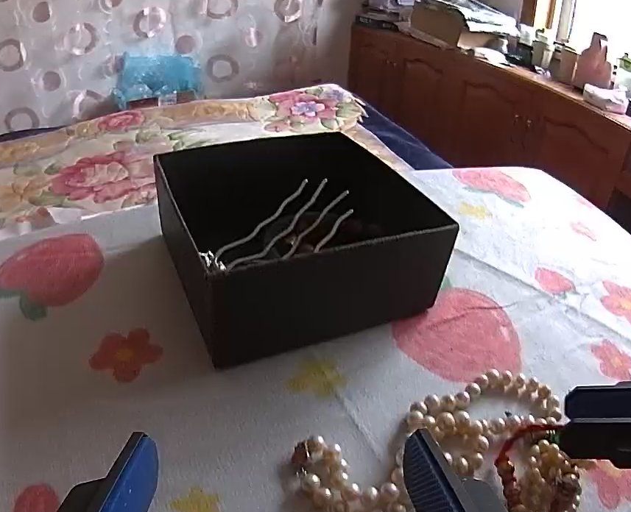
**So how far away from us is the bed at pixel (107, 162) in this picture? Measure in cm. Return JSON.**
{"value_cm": 104.3}

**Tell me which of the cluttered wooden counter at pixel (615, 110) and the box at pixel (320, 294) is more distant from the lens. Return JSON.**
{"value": "cluttered wooden counter"}

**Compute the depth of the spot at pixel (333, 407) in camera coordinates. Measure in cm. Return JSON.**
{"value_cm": 19.2}

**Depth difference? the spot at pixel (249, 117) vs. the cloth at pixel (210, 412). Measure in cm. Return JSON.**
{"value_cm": 112.9}

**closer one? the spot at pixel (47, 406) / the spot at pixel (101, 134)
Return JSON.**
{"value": "spot at pixel (47, 406)"}

